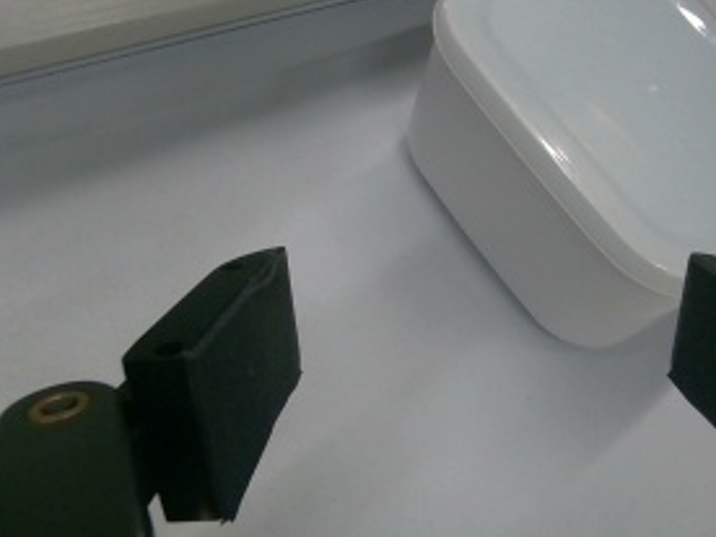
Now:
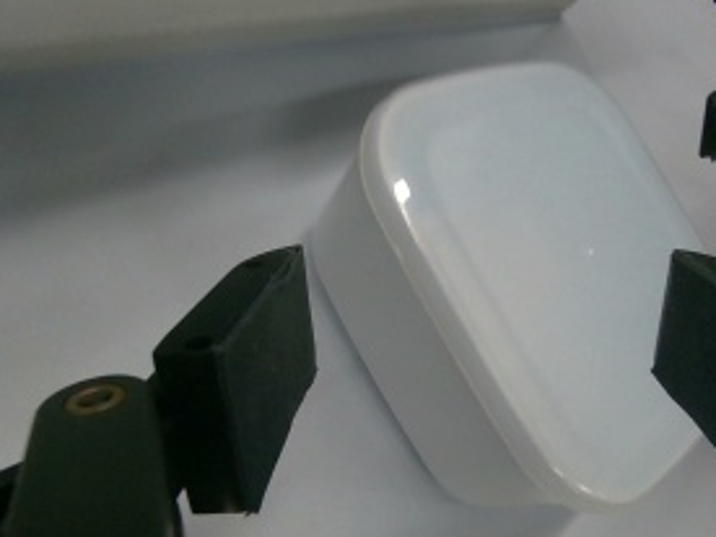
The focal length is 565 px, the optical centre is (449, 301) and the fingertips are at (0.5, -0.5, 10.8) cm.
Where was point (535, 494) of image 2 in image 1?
[653, 302]
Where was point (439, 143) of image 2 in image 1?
[500, 5]
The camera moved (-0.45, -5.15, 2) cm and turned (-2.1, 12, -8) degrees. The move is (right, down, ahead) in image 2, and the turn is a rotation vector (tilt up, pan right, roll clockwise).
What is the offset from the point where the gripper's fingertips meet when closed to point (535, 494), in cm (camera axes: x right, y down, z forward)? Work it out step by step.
In image 1: (653, 302)
Lens distortion: small
With the camera's turn undone = (653, 302) rotated by (2.1, -12, 8) degrees = (527, 301)
Parallax in y = 301 - 494 = -193 px
Pixels from centre = 301 - 301 = 0 px
Depth = (focal length × move down - pixels from centre × move ahead) / parallax = (565 × (-5.15) - 0 × 2) / (-193) = (-2909.75 - 0) / (-193) = -2909.75 / (-193) = 15.1 cm
Right of the camera = (x - centre x) × depth / focal length = (535 - 449) × 15.1 / 565 = 2.3 cm
Down from the camera = (y - centre y) × depth / focal length = (494 - 301) × 15.1 / 565 = 5.2 cm
Offset = (right, down, depth) - fingertips = (2.3, 5.2, 15.1) - (0.5, -0.5, 10.8) = (1.8, 5.7, 4.3) cm
If I closed now, would that point be between the fingertips? no
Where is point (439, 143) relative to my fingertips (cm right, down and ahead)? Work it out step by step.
In image 1: (500, 5)
Lens distortion: small
With the camera's turn undone = (500, 5) rotated by (2.1, -12, 8) degrees = (424, -19)
Parallax in y = -19 - 143 = -162 px
Pixels from centre = -19 - 301 = -320 px
Depth = (focal length × move down - pixels from centre × move ahead) / parallax = (565 × (-5.15) - (-320) × 2) / (-162) = (-2909.75 - (-640)) / (-162) = -2269.75 / (-162) = 14.0 cm
Right of the camera = (x - centre x) × depth / focal length = (439 - 449) × 14.0 / 565 = -0.2 cm
Down from the camera = (y - centre y) × depth / focal length = (143 - 301) × 14.0 / 565 = -3.9 cm
Offset = (right, down, depth) - fingertips = (-0.2, -3.9, 14.0) - (0.5, -0.5, 10.8) = (-0.7, -3.4, 3.2) cm
If I closed now, would that point be between the fingertips? no
